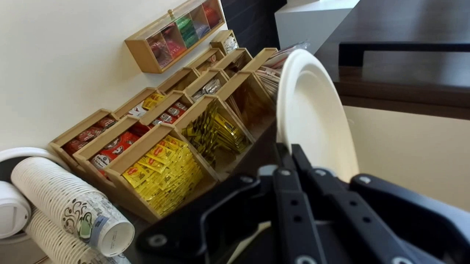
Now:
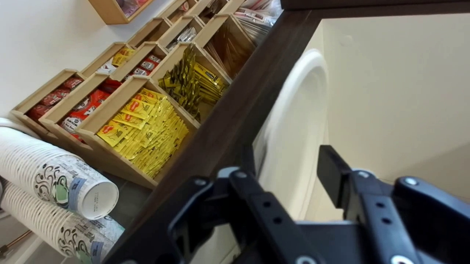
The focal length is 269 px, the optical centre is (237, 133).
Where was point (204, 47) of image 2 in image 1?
[226, 100]
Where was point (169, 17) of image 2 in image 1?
[197, 67]
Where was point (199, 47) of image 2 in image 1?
[222, 100]
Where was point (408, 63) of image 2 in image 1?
[403, 148]
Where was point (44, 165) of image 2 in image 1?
[74, 200]
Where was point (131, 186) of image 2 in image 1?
[144, 223]
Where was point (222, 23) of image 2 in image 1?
[244, 79]
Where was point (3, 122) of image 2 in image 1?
[41, 153]
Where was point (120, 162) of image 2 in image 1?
[138, 202]
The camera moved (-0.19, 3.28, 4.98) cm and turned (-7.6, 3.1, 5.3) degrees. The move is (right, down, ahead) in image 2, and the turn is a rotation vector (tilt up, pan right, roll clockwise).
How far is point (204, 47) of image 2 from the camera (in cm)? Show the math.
Match in image 1: (226, 100)
Lens distortion: small
Without the rotation = (226, 100) rotated by (7.6, -3.1, -5.3) degrees = (206, 65)
Shift in y = 65 - 47 = 18 px
Pixels from centre = 65 - 133 = -68 px
Depth = (focal length * move down - pixels from centre * move ahead) / shift = (269 * 3.28 - (-68) * 4.98) / 18 = (882.32 - (-338.64)) / 18 = 1220.96 / 18 = 67.8 cm
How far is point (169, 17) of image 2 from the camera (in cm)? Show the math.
Match in image 1: (197, 67)
Lens distortion: small
Without the rotation = (197, 67) rotated by (7.6, -3.1, -5.3) degrees = (172, 32)
Shift in y = 32 - 17 = 15 px
Pixels from centre = 32 - 133 = -101 px
Depth = (focal length * move down - pixels from centre * move ahead) / shift = (269 * 3.28 - (-101) * 4.98) / 15 = (882.32 - (-502.98)) / 15 = 1385.3 / 15 = 92.4 cm
